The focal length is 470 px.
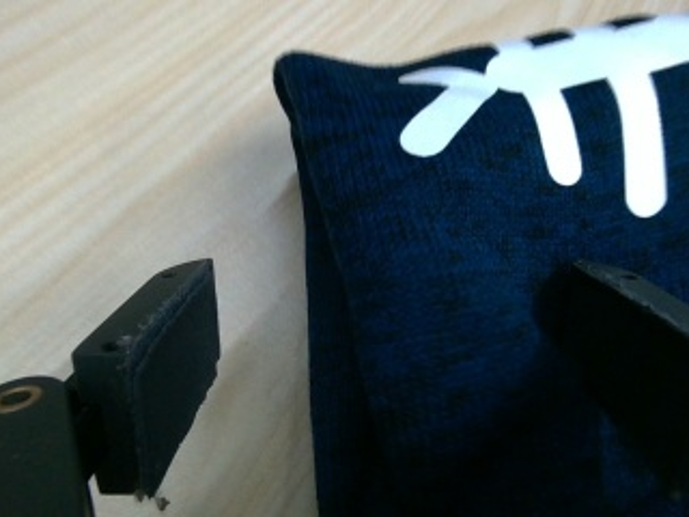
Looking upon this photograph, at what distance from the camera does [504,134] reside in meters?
0.105

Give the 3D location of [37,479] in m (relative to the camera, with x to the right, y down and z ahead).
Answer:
(-0.032, 0.023, 0.048)

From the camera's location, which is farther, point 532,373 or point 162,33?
point 162,33

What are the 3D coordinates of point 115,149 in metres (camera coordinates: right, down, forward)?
(-0.068, -0.032, 0.138)

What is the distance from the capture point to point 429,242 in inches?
3.21

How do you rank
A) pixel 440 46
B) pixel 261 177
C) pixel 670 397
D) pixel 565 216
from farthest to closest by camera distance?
pixel 440 46
pixel 261 177
pixel 565 216
pixel 670 397

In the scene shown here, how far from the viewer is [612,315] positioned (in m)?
0.079

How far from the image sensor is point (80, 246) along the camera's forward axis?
12.5cm

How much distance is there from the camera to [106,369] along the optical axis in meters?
0.062

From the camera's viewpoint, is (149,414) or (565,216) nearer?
(149,414)

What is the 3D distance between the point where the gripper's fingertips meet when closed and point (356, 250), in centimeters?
3.4

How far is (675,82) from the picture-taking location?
4.25 inches

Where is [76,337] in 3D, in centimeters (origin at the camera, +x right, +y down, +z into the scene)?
(-6.7, 2.0, 11.6)

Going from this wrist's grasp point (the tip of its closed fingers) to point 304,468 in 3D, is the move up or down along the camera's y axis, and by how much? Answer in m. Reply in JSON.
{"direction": "down", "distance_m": 0.043}

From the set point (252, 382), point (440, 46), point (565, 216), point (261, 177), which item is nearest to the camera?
point (565, 216)

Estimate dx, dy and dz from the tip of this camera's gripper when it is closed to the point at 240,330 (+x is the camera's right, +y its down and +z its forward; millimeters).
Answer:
(-38, 11, 8)

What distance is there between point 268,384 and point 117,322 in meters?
0.054

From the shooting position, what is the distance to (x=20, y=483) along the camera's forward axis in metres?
0.048

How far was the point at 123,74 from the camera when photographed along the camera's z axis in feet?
0.487

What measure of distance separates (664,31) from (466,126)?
0.189 feet

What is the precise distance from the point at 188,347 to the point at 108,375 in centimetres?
1.9

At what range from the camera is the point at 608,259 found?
9.3cm

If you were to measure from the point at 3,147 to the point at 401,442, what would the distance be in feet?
0.447

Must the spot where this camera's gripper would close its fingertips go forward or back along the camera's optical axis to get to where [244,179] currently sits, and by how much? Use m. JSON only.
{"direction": "forward", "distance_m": 0.026}

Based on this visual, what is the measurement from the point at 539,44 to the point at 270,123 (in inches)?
3.14

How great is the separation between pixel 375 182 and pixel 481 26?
12.8cm

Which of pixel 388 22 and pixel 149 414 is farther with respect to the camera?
pixel 388 22
